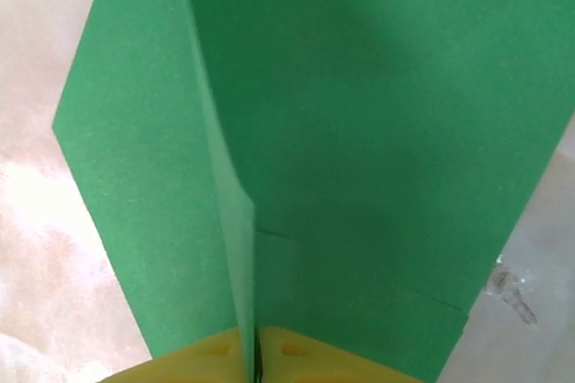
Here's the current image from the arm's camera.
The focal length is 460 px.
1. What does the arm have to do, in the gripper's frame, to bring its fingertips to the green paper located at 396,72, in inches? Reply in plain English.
About 1.1 inches to the right, 2.0 inches up and 0.8 inches forward.
